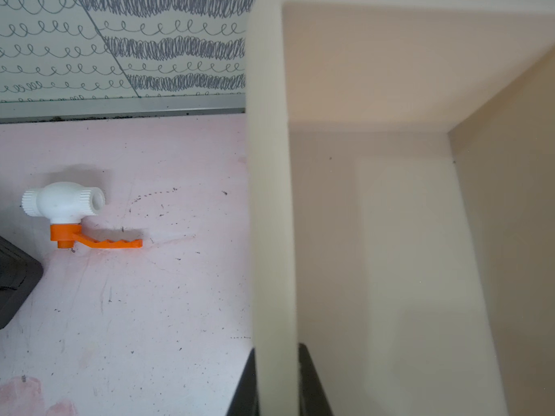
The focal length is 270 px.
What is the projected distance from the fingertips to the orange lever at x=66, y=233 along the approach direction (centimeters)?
18.9
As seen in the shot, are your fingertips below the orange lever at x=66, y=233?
yes
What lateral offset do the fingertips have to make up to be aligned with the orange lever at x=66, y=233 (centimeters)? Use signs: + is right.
-22.9
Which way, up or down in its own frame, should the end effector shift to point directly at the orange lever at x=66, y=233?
down
